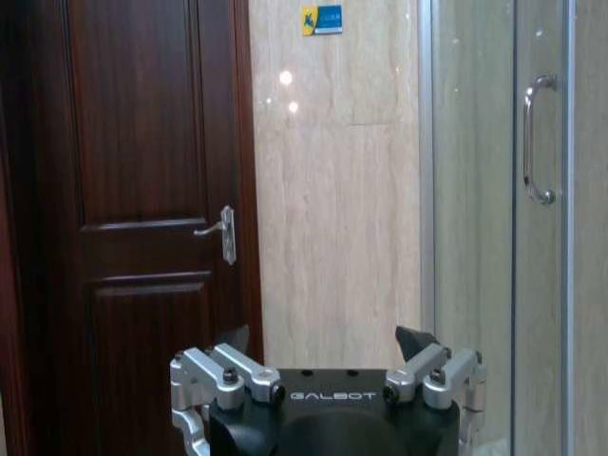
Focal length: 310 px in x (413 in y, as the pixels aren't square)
From where the picture was taken, point (331, 31) is about 916 millimetres away.
The depth of point (46, 242) is 1021 millimetres.
Point (98, 399) sits 1074 millimetres from the camera.
The camera is separated from point (370, 111) by 930 millimetres.
In camera coordinates, point (104, 310) has a depth of 1053 millimetres.
In the real scene, point (46, 242) and point (370, 111) are separated by 1125 millimetres, point to point.
